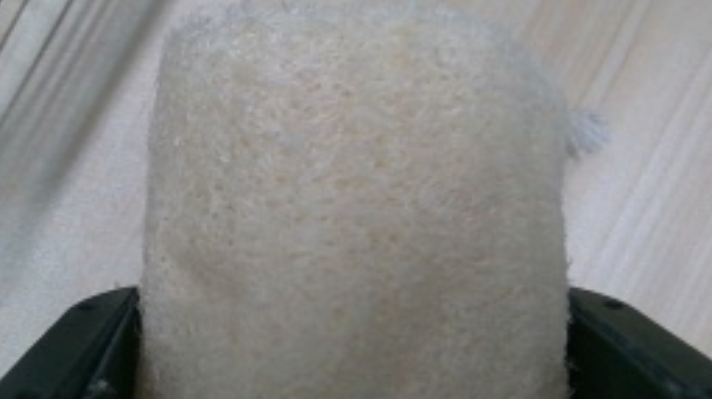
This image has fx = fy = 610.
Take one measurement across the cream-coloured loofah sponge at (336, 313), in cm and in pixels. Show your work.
Actual size ≈ 5.7 cm
Endpoints: (143, 313), (565, 313)
Size in the image = 565 - 143 = 422 px
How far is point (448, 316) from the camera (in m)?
0.074
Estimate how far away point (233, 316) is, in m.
0.074
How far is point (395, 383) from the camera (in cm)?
7.2
